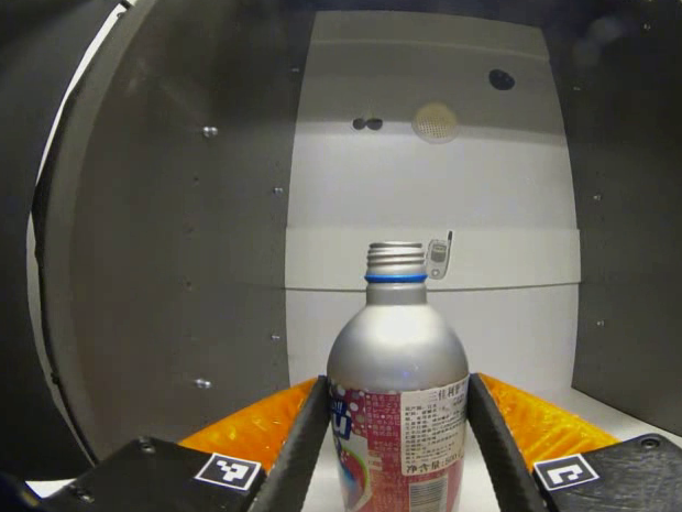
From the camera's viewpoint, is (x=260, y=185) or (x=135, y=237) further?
(x=260, y=185)

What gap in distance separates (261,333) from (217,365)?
0.089 metres

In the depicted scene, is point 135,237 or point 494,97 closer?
point 135,237

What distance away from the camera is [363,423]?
11.8 centimetres

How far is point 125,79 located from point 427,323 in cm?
16.7

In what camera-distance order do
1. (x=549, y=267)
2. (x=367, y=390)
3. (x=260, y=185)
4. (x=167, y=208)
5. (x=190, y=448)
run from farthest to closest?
(x=549, y=267) > (x=260, y=185) > (x=167, y=208) > (x=367, y=390) > (x=190, y=448)

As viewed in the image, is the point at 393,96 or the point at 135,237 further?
the point at 393,96

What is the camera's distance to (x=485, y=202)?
37.7 cm

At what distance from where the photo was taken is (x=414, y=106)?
388mm

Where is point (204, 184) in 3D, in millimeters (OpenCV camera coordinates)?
(-84, -46, 197)

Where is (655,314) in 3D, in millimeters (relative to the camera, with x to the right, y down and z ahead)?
(272, 70, 217)

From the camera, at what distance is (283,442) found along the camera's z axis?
10.1cm

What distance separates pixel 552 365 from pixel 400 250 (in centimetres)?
36.8

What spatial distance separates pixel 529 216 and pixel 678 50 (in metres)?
0.277

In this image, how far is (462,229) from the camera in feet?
1.242

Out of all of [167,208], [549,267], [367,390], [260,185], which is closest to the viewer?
[367,390]

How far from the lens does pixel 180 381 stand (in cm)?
16.4

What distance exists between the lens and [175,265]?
0.558 ft

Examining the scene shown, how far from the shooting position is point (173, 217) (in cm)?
16.6

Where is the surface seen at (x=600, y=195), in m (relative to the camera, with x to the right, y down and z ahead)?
(0.281, -0.071, 0.304)

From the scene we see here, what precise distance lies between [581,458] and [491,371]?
13.65 inches

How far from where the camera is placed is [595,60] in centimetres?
25.6

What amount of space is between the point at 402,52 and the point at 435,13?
0.108 meters
